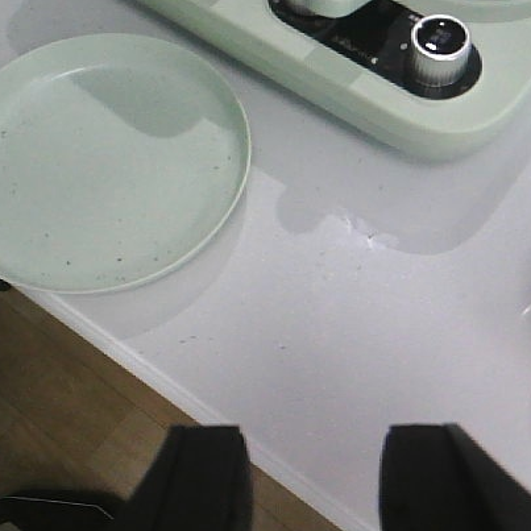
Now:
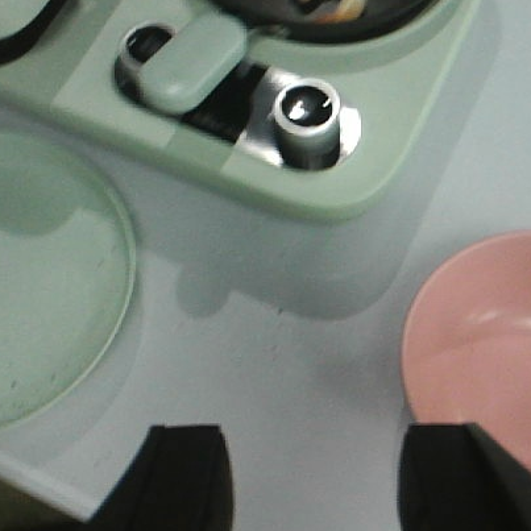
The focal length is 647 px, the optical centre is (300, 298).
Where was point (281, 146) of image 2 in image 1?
[407, 74]
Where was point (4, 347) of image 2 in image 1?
[116, 225]
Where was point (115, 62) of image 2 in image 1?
out of view
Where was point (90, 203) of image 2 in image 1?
[214, 116]
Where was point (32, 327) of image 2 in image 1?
[144, 212]
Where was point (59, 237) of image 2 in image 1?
[181, 141]
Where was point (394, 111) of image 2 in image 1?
[518, 60]
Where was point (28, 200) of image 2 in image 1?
[158, 106]
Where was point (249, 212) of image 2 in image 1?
[358, 148]
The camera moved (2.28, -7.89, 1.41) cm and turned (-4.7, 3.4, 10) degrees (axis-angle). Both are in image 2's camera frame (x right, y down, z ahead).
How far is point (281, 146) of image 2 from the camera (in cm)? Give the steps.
In image 1: (407, 74)
Lens distortion: small
Without the rotation = (407, 74) rotated by (4.7, -3.4, -10) degrees = (325, 2)
Shift in y = 2 - 146 = -144 px
Pixels from centre = 2 - 298 = -296 px
Depth = (focal length * move down - pixels from centre * move ahead) / shift = (647 * (-7.89) - (-296) * 1.41) / (-144) = (-5104.83 - (-417.36)) / (-144) = -4687.47 / (-144) = 32.6 cm
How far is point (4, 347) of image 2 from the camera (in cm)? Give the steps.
In image 1: (116, 225)
Lens distortion: small
Without the rotation = (116, 225) rotated by (4.7, -3.4, -10) degrees = (57, 207)
Shift in y = 207 - 347 = -140 px
Pixels from centre = 207 - 298 = -91 px
Depth = (focal length * move down - pixels from centre * move ahead) / shift = (647 * (-7.89) - (-91) * 1.41) / (-140) = (-5104.83 - (-128.31)) / (-140) = -4976.52 / (-140) = 35.5 cm
